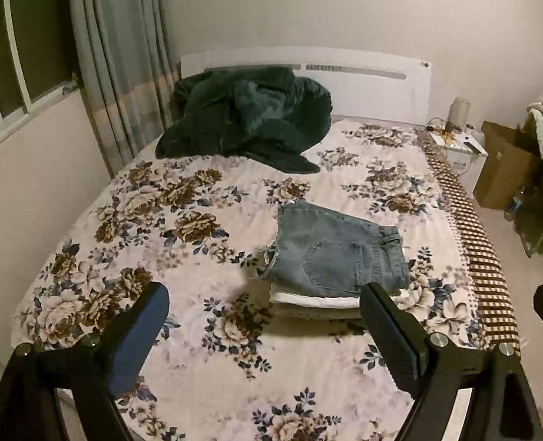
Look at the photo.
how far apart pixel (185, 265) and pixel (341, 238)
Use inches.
Roughly 19.3 in.
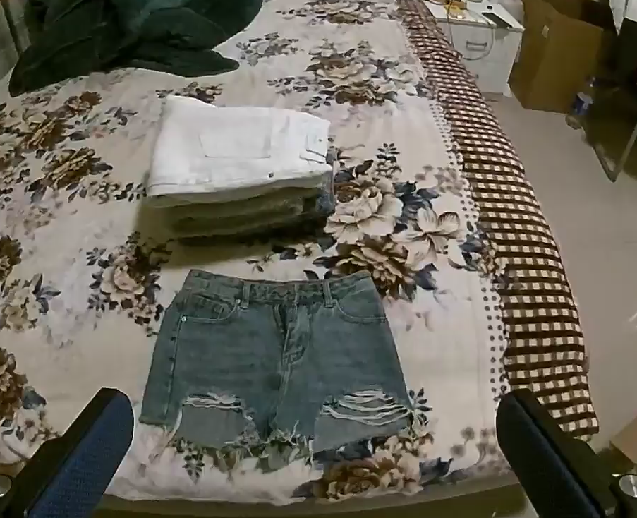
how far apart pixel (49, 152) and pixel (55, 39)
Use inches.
Roughly 21.2 in.
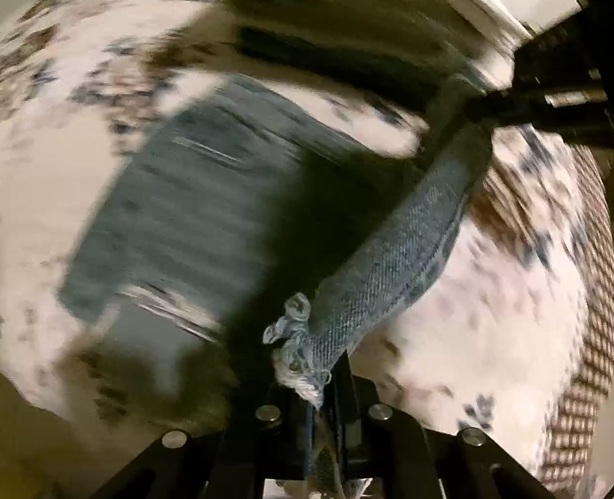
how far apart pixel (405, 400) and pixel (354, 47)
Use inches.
Roughly 14.9 in.
